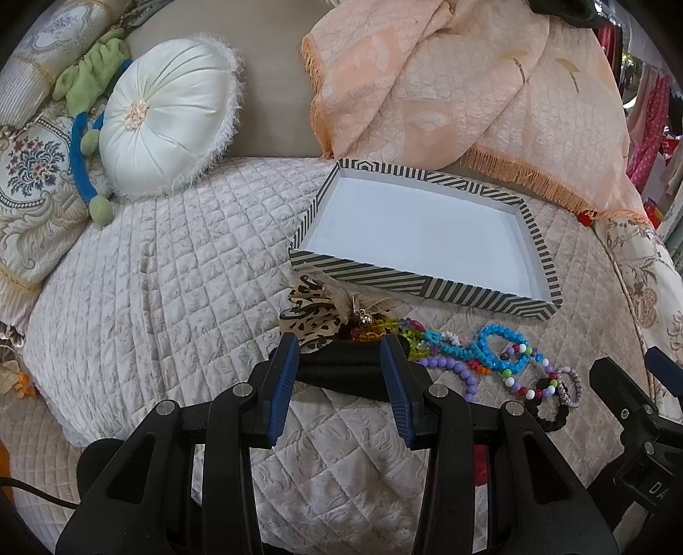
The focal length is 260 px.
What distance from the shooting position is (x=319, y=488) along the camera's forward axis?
16.0 cm

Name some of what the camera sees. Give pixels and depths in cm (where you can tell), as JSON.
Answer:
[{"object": "round white cushion", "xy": [167, 115], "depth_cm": 34.0}, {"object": "floral pillow", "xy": [34, 179]}, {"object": "leopard-print bow", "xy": [312, 318], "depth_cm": 18.9}]

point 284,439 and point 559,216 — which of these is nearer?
point 284,439

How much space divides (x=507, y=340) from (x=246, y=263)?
0.319 m

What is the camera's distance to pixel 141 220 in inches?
14.88

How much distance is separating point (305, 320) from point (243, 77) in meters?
0.542

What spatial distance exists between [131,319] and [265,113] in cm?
47.7

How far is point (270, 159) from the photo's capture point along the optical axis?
0.529 metres

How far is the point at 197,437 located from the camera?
0.064 metres

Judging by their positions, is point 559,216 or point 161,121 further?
point 559,216

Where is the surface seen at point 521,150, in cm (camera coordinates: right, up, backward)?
(35.5, 25.1, -37.1)

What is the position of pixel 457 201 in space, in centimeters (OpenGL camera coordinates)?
(20.0, 13.1, -39.3)

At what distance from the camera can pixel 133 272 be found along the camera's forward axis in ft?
0.977

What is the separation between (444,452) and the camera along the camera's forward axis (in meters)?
0.052

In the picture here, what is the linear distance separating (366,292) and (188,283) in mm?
217

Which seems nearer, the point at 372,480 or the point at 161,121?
the point at 372,480

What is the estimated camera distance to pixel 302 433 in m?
0.188

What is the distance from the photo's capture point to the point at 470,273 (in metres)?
0.298
